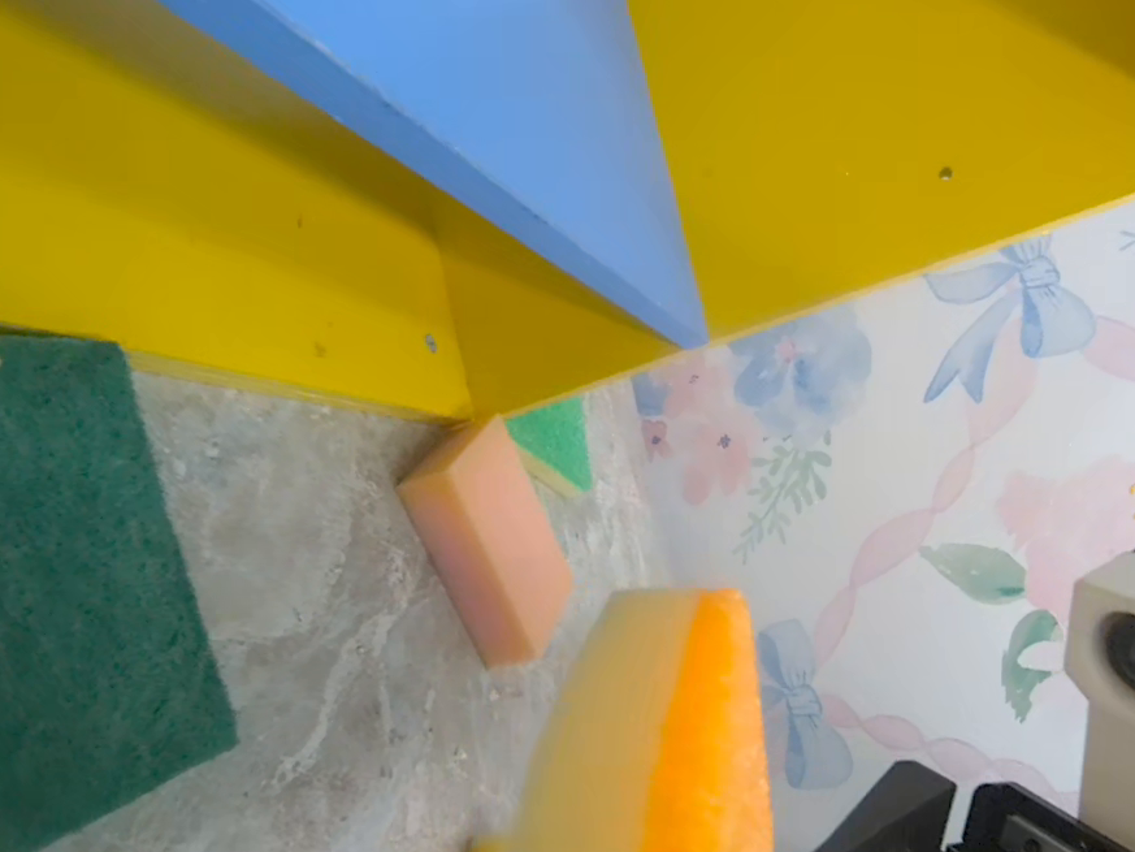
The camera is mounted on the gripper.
If the green sponge at [21, 552] and the orange sponge at [471, 498] are sorted by x with reverse=False, which ends up last, the orange sponge at [471, 498] or the green sponge at [21, 552]?
the orange sponge

From the camera's view, to catch the orange sponge at [471, 498] before it topples sideways into the green sponge at [21, 552], put the support on its left or right side?
left

Pulled directly away from the camera, would the orange sponge at [471, 498] lead the way ahead of the green sponge at [21, 552]?
yes

